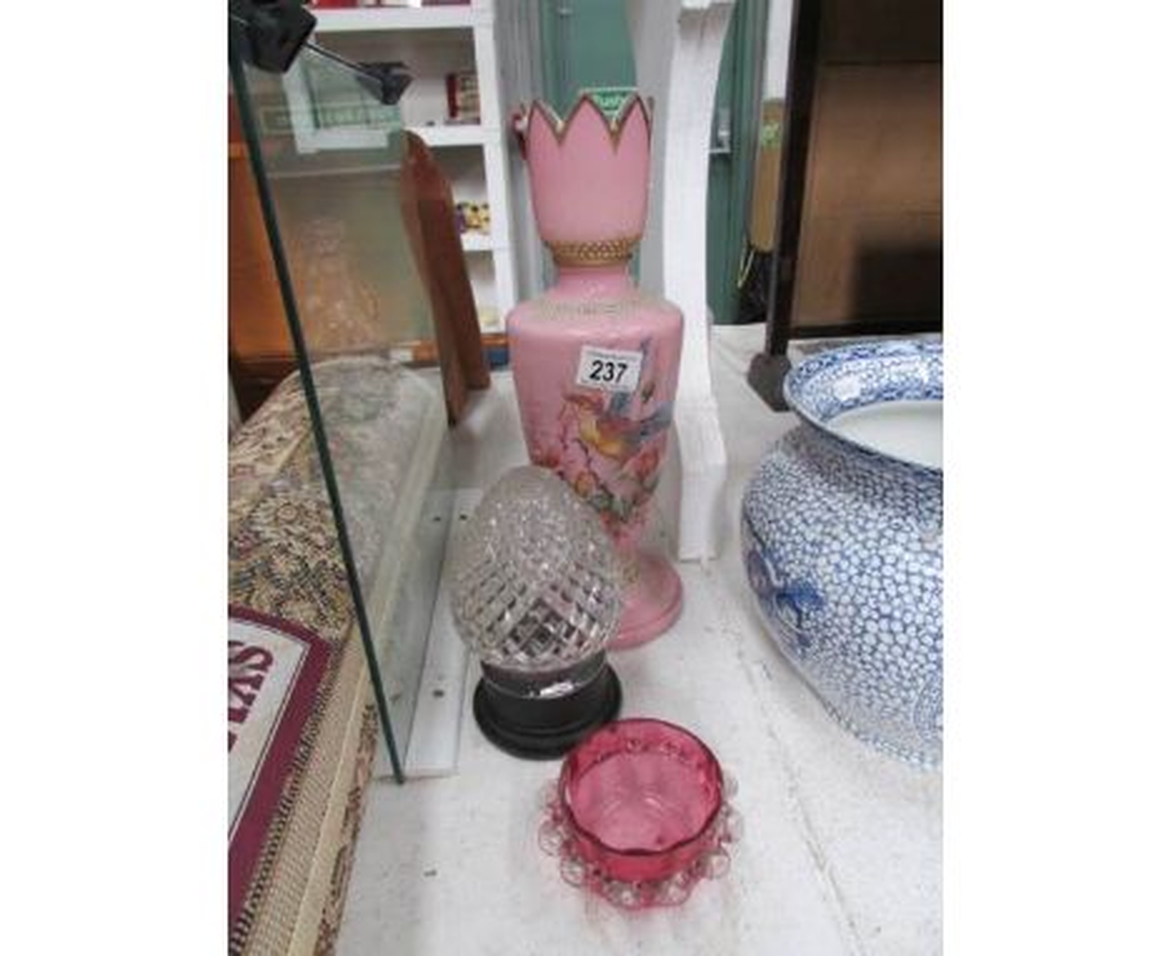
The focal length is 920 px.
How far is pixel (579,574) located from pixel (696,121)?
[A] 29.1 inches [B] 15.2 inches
[B] 15.2 inches
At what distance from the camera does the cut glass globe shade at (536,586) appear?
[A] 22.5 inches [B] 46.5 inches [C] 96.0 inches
[A] 22.5 inches
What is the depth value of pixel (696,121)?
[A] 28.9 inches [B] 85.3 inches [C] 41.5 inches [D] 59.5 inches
[A] 28.9 inches
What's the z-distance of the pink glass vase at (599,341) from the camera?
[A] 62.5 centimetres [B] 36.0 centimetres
[A] 62.5 centimetres
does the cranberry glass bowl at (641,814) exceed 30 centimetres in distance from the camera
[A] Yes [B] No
[A] Yes
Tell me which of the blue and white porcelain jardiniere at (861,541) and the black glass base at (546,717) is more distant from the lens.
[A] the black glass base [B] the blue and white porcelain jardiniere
[A] the black glass base
